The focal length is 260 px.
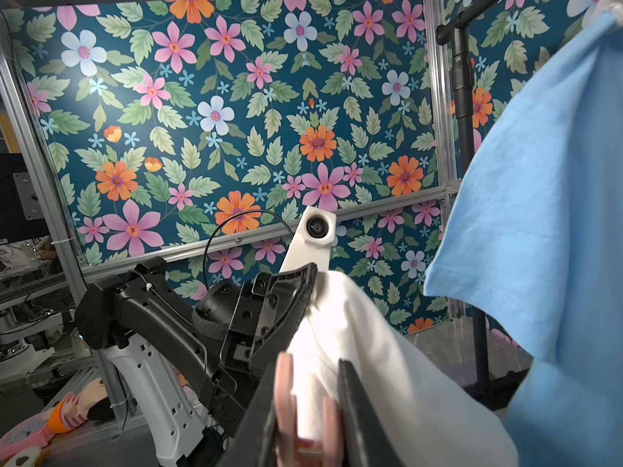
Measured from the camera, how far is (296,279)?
0.550 ft

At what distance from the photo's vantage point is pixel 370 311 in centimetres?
14.8

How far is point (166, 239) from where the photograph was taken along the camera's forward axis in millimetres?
664

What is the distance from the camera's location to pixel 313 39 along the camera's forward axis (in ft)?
2.184

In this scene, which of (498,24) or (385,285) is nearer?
(498,24)

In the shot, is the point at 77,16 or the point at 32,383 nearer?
the point at 77,16

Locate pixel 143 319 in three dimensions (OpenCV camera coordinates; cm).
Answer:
(-21.1, 10.0, 32.4)

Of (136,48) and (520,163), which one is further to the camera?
(136,48)

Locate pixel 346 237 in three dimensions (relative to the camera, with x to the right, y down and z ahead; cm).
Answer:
(10.5, 1.1, 78.7)

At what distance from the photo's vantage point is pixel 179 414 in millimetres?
420

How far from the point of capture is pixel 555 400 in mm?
220

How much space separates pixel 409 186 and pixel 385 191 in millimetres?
78

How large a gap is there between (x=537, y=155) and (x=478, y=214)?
0.049 metres

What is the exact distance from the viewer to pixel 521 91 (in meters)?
0.177

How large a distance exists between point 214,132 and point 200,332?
0.519 metres

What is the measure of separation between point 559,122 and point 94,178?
0.800m

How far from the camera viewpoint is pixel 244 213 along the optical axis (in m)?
0.698

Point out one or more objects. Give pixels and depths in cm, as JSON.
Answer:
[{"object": "pink clothespin", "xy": [284, 387], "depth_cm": 7.3}]
